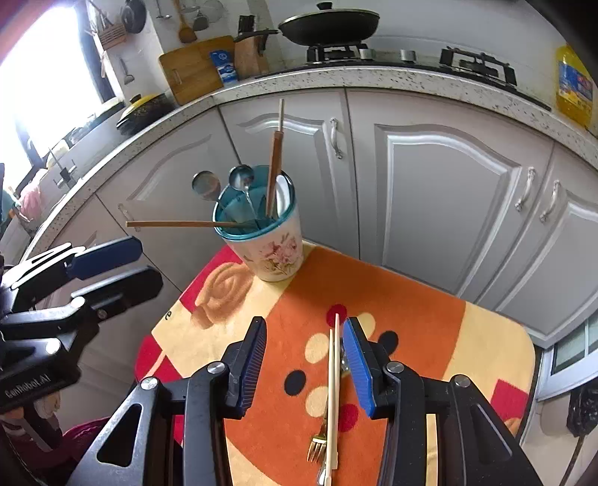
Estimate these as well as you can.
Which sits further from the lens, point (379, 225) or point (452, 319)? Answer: point (379, 225)
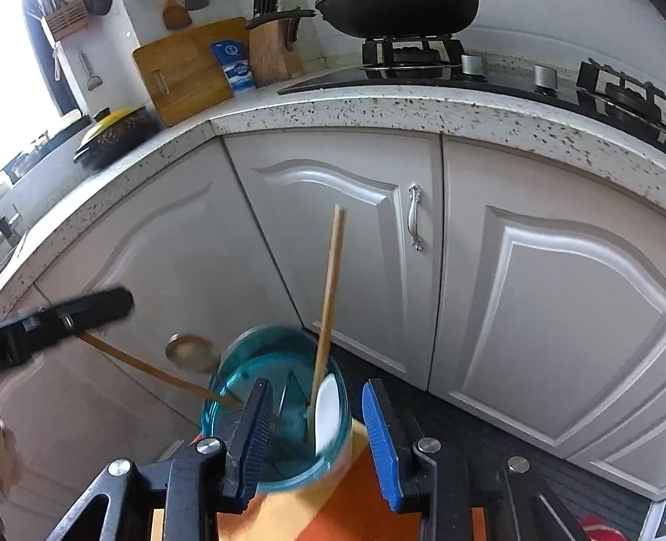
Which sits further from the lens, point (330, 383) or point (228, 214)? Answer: point (228, 214)
